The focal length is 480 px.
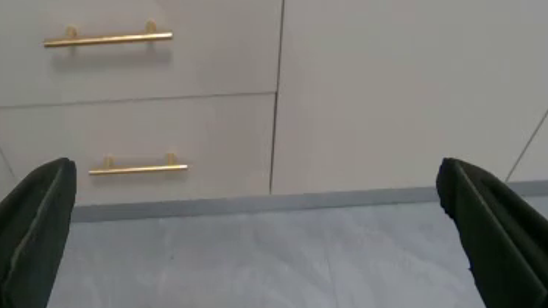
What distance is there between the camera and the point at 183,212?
35.52 inches

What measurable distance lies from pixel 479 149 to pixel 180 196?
53.4 cm

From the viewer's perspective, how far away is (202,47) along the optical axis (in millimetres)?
658

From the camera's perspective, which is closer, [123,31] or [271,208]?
[123,31]

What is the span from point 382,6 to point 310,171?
312 millimetres

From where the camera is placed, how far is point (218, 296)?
0.801 meters

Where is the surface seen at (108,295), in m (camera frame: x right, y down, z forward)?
(-0.289, 0.246, 0.803)

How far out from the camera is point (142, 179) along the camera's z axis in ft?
2.757

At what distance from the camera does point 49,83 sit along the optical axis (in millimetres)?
660

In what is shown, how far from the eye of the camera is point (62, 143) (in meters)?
0.750

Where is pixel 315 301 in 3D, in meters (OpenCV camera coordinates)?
(0.069, 0.248, 0.809)

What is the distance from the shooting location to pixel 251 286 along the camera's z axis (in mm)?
814

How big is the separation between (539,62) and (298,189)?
0.423 metres

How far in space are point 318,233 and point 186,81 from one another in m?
0.378

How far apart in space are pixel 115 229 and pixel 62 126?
0.258 meters

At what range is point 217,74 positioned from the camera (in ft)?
2.276

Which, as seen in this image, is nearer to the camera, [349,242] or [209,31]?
[209,31]

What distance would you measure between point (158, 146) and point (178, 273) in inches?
9.05

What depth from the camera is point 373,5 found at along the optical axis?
2.153 feet

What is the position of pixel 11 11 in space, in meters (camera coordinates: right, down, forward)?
(-0.326, -0.178, 0.575)
